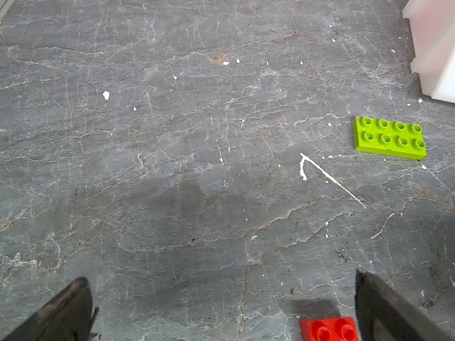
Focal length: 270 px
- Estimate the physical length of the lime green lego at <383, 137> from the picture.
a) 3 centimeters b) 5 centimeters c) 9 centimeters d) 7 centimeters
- d)
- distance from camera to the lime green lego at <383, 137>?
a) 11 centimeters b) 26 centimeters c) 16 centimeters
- b)
